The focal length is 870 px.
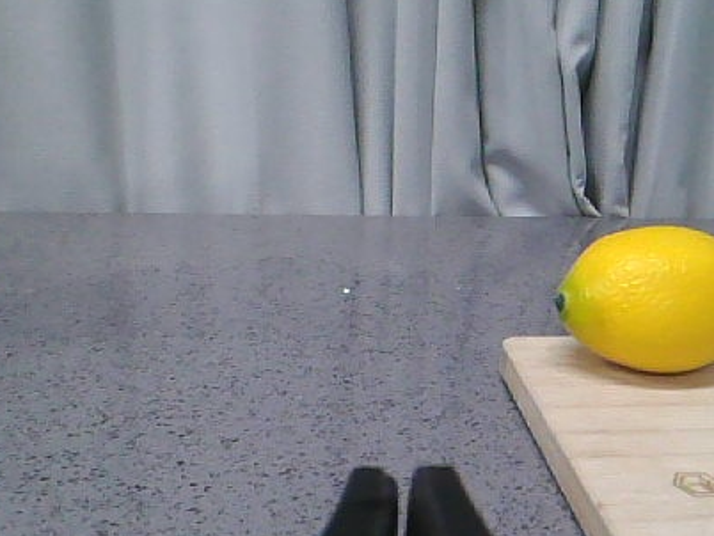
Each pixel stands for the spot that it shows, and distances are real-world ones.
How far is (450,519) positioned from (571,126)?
65.2cm

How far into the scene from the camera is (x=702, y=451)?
0.316m

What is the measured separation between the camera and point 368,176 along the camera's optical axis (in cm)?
74.1

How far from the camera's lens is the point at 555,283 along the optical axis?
22.42 inches

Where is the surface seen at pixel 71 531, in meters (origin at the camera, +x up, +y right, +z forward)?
(-0.089, -0.095, 0.301)

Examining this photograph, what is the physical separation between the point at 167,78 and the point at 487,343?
0.388m

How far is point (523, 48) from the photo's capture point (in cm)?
69.5

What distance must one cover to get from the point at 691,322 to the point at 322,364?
0.582ft

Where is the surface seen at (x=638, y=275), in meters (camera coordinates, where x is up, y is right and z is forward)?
(-0.003, 0.116, 0.354)

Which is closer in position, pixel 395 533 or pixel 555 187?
pixel 395 533

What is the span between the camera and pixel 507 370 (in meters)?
0.404

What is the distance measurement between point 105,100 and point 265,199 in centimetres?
14.7

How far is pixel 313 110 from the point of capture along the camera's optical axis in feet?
2.337

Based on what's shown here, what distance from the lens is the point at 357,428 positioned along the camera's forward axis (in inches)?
14.58

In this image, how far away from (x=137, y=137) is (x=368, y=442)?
44.9cm

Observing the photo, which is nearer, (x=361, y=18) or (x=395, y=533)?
(x=395, y=533)

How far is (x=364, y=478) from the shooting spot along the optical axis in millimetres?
113

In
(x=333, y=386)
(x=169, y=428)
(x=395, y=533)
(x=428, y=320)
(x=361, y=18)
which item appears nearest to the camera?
(x=395, y=533)

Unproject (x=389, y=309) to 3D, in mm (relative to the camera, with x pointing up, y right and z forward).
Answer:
(-25, 20, 517)

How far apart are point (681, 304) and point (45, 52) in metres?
0.530

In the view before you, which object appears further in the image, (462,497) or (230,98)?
(230,98)

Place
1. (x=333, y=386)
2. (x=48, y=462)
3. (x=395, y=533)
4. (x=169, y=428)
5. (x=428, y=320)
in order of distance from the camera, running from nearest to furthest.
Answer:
(x=395, y=533), (x=48, y=462), (x=169, y=428), (x=333, y=386), (x=428, y=320)

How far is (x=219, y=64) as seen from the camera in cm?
71.0
